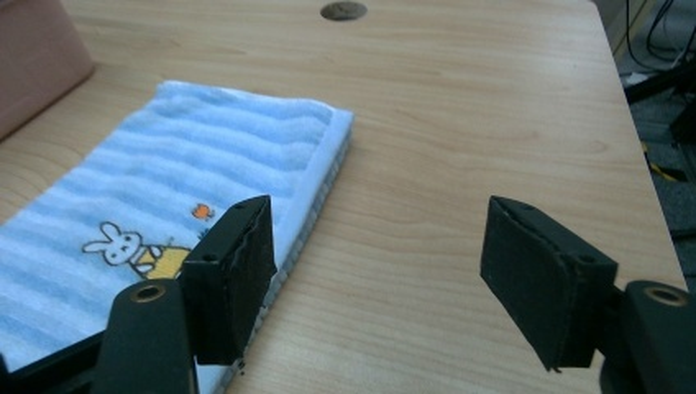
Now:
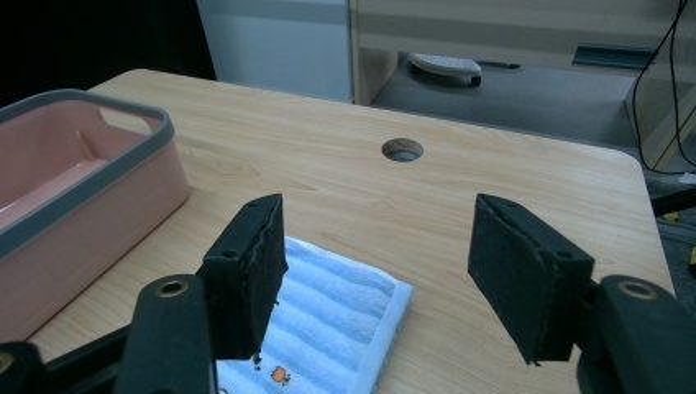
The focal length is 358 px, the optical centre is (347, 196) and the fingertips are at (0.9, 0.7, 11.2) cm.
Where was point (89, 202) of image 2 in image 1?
out of view
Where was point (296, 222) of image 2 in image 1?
[225, 83]
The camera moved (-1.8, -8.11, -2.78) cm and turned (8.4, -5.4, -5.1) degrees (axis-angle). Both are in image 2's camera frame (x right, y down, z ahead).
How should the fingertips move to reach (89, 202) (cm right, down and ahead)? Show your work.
In image 1: out of view, so can't triangulate
Depth by eye ≈ 27.0 cm
Right of the camera ≈ -19.7 cm
Down from the camera ≈ 0.5 cm
From the fingertips = (right, down, depth) - fingertips = (-19.7, 0.5, 27.0) - (0.9, 0.7, 11.2) = (-20.6, -0.2, 15.8) cm
Between the fingers? no
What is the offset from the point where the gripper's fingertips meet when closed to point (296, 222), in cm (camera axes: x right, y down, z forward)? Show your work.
In image 1: (225, 83)
Lens distortion: small
Without the rotation = (225, 83) rotated by (-8.4, 5.4, 5.1) degrees = (273, 132)
Disparity in y = 132 - 222 = -90 px
Pixels from centre = 132 - 196 = -64 px
Depth = (focal length · move down - pixels from centre · move ahead) / disparity = (358 · (-8.11) - (-64) · (-2.78)) / (-90) = (-2903.38 - 177.92) / (-90) = -3081.3 / (-90) = 34.2 cm
Right of the camera = (x - centre x) · depth / focal length = (296 - 347) · 34.2 / 358 = -4.9 cm
Down from the camera = (y - centre y) · depth / focal length = (222 - 196) · 34.2 / 358 = 2.5 cm
From the fingertips = (right, down, depth) - fingertips = (-4.9, 2.5, 34.2) - (0.9, 0.7, 11.2) = (-5.8, 1.8, 23.0) cm
Between the fingers? no
